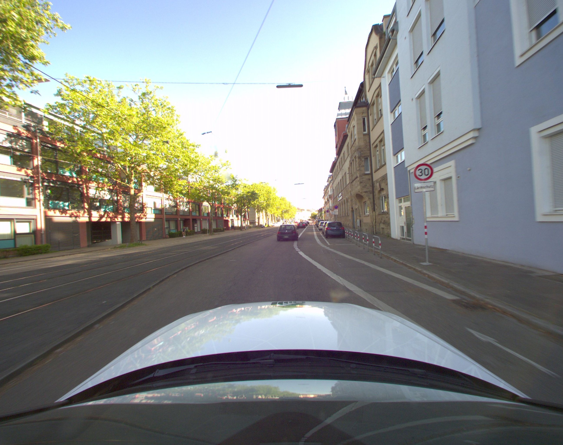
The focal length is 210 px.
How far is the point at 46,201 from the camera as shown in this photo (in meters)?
18.9

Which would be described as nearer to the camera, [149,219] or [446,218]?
[446,218]

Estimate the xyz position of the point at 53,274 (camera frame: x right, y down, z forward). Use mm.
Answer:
(-8107, 1843, 7360)

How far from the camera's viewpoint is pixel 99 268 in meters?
8.02

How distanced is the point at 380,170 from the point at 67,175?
94.5ft

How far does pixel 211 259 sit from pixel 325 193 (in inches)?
2717

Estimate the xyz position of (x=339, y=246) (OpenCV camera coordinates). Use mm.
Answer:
(3064, 1454, 12039)

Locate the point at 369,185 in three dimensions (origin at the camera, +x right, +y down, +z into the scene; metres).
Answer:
(7.55, -3.16, 18.84)

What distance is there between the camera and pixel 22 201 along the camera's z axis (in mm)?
17151

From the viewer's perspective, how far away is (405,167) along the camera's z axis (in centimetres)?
1204

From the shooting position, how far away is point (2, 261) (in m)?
13.9

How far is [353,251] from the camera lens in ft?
33.9

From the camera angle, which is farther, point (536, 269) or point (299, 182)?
point (299, 182)

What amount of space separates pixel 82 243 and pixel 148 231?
8798 millimetres

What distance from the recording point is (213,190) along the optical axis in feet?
123

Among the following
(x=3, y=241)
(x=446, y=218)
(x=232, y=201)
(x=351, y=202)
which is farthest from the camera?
(x=232, y=201)

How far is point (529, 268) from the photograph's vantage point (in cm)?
522

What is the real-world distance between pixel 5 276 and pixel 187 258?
6314mm

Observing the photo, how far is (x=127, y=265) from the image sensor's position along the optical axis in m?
8.31

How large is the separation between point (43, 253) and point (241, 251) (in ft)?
58.2

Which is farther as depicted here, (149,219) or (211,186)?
(211,186)

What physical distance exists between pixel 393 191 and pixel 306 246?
6.94m

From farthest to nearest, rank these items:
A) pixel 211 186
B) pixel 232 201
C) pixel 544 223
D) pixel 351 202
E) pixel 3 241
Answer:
1. pixel 232 201
2. pixel 211 186
3. pixel 351 202
4. pixel 3 241
5. pixel 544 223
